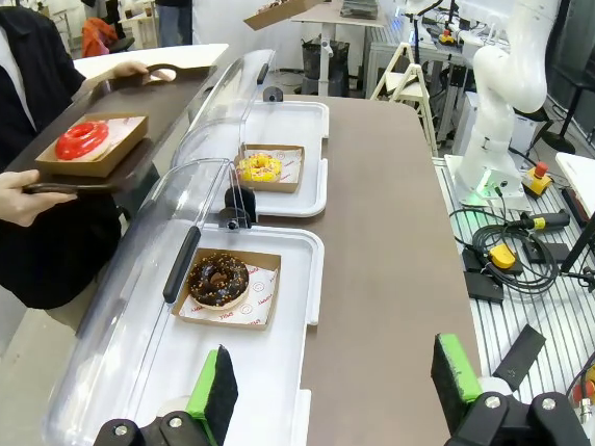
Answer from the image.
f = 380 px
Q1. Please tell me the depth of the chocolate donut at [218, 278] as seen from the camera. [millimetres] Digits only.
A1. 553

Q2. How much distance separates the camera from point [335, 345] (millimetres)? Digits only.
A2. 526

Q3. In this picture, how far from the camera is point [45, 52] (millimetres)? Digits only.
A3. 511

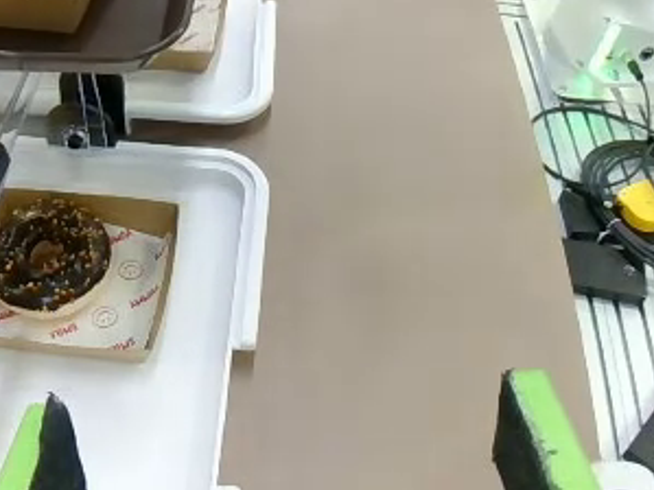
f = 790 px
Q4. Please tell me the depth of the chocolate donut at [44, 250] as seen from the camera. [millimetres] Digits only.
A4. 539

Q5. How much distance separates the camera from point [184, 362] (millimetres)? Digits only.
A5. 536

Q6. In this picture, how far from the camera is point [366, 421] (millimetres)? Digits only.
A6. 547

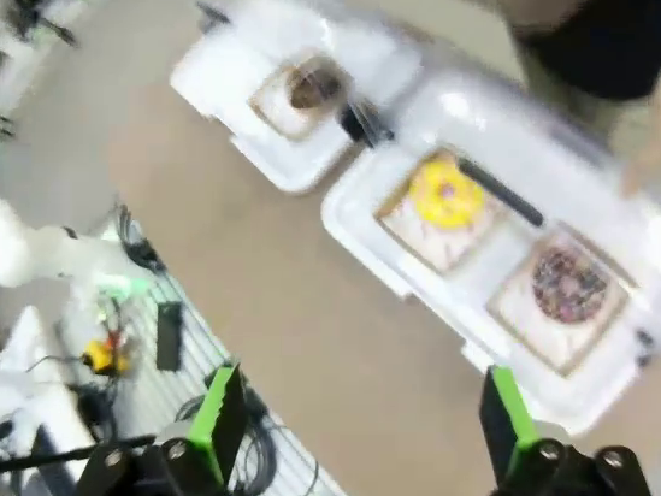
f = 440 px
Q7. Please tell me the depth of the yellow donut at [446, 195] as seen from the camera. [millimetres] Digits only.
A7. 538

Q8. How much distance separates the camera from the sprinkled donut at [571, 283] (millimetres)? Digits only.
A8. 466

Q9. In this picture, how far from the camera is point [52, 127] (millimetres)? Digits only.
A9. 2776

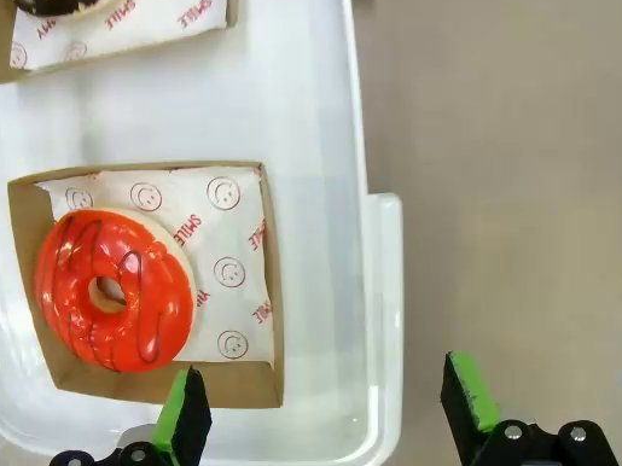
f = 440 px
Q10. Please tell me the depth of point [169, 130] as seen from the camera. [millimetres] Digits only.
A10. 187

Q11. How much distance separates the camera from point [425, 286] (millimetres)? Digits only.
A11. 234

Q12. In this picture, how far from the camera is point [435, 453] (millimetres)? Digits only.
A12. 262

